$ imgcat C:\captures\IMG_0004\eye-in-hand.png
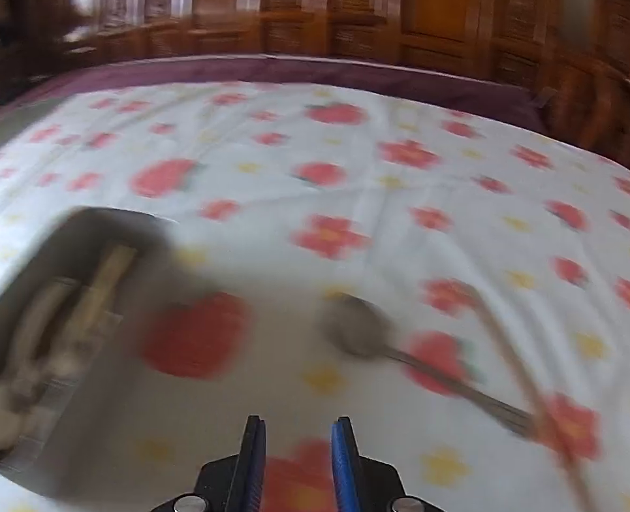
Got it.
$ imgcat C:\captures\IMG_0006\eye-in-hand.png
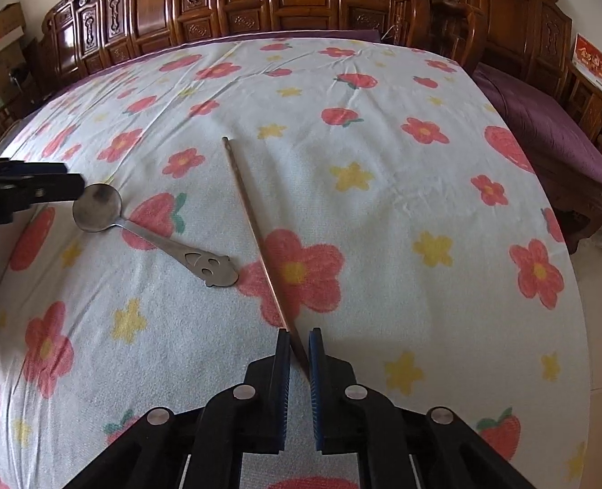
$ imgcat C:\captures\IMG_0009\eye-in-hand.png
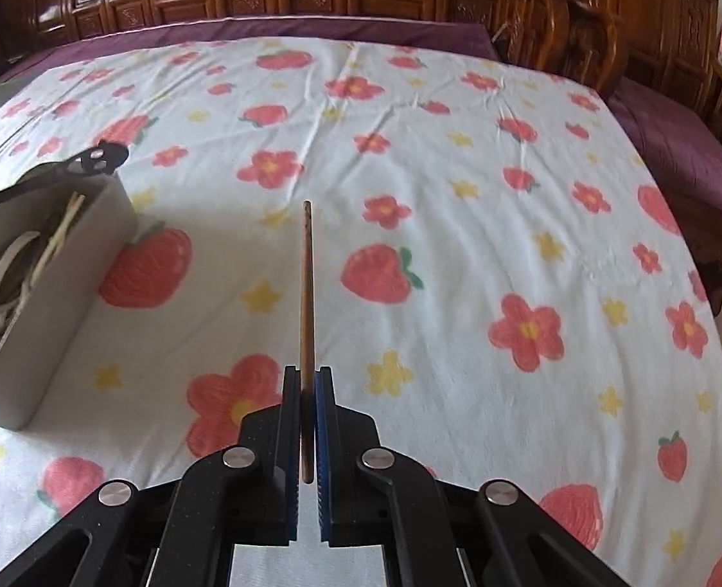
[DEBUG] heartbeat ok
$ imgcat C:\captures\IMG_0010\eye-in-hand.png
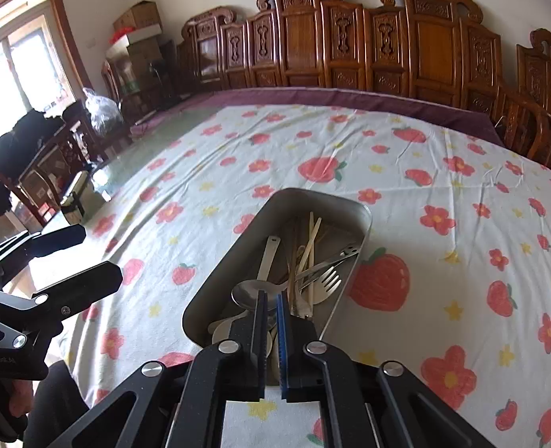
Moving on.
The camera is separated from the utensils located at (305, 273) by 256 mm.
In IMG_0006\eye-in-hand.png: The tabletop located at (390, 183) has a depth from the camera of 181 mm.
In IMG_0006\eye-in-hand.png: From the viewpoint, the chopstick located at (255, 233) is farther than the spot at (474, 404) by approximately 61 mm.
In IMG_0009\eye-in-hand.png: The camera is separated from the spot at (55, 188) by 268 mm.
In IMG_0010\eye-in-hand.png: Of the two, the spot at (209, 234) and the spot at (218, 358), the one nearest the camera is the spot at (218, 358).
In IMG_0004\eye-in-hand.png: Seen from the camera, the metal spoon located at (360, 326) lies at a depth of 262 mm.
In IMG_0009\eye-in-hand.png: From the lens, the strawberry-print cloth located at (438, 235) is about 287 mm away.
